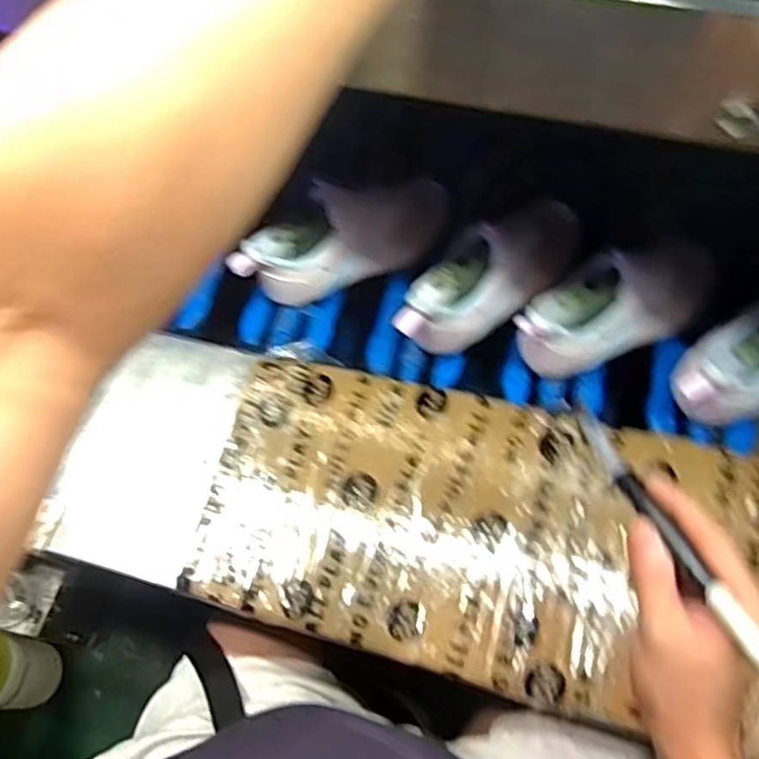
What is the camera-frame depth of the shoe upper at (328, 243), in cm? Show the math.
Opposite edges: (233, 271), (446, 191)
Physical span across the view ≈ 23.6 cm
Span in the image = √((446 − 233)² + (271 − 191)²) = 228 px
Focal length ≈ 680 px
Depth = focal length × physical span / span in the image = 680 × 23.6 / 228 = 70.4 cm
